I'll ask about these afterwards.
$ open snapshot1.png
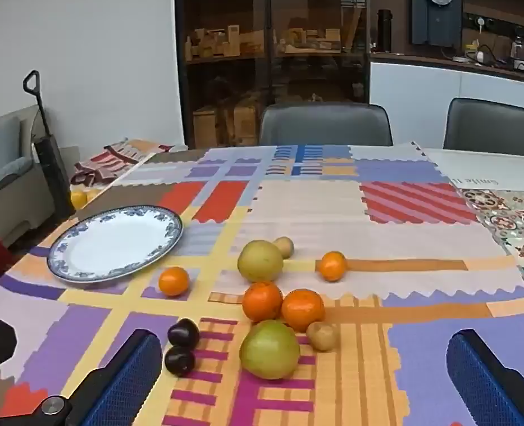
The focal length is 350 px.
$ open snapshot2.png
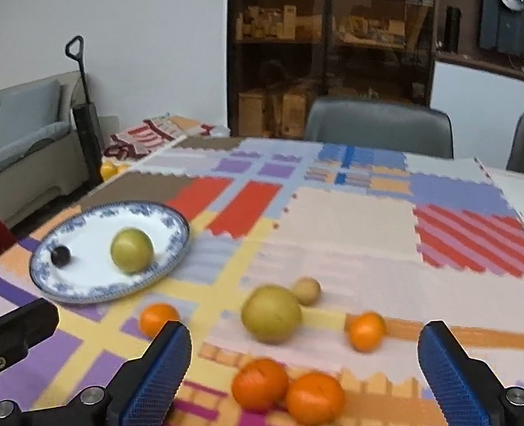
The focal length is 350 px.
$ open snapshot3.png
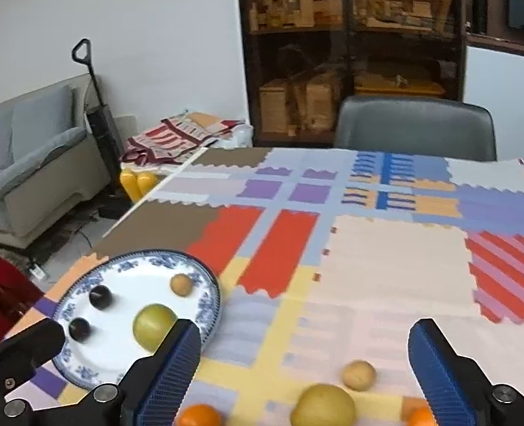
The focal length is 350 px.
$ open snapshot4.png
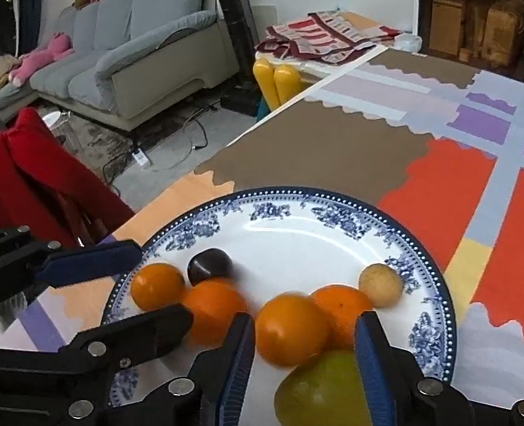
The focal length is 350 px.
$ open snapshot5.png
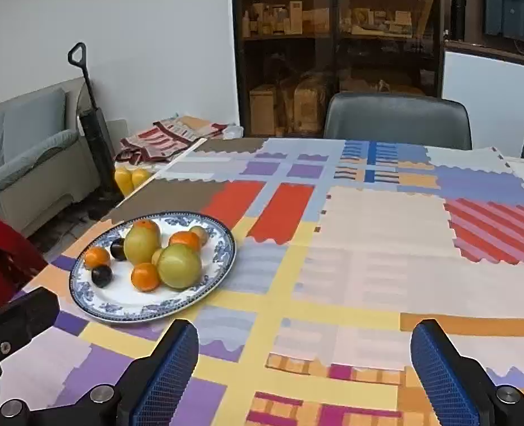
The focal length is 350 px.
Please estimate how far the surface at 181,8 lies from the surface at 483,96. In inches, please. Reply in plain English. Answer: Estimated: 60 in.
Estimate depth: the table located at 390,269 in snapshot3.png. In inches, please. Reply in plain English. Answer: Around 15 in.
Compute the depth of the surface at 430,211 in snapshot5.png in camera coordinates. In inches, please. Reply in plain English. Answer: Roughly 19 in from the viewpoint.
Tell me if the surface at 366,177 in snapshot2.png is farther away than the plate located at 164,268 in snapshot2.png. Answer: yep
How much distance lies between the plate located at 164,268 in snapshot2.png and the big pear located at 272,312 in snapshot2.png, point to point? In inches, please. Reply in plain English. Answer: Best guess: 6 in.
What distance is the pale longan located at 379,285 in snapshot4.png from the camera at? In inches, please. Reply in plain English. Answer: Approximately 7 in.
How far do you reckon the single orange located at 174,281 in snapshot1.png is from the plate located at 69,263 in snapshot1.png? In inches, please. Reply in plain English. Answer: They're about 8 in apart.
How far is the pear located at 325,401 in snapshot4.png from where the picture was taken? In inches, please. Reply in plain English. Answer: Maybe 5 in.
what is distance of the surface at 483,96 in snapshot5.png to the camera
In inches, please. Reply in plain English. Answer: About 41 in.
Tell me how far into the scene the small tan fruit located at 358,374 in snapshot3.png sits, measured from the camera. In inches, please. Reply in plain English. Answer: 10 in from the camera.
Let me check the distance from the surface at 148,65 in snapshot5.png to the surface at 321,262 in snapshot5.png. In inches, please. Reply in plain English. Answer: 73 in or so.
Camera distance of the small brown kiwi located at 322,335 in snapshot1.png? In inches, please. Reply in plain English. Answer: Its depth is about 11 in.
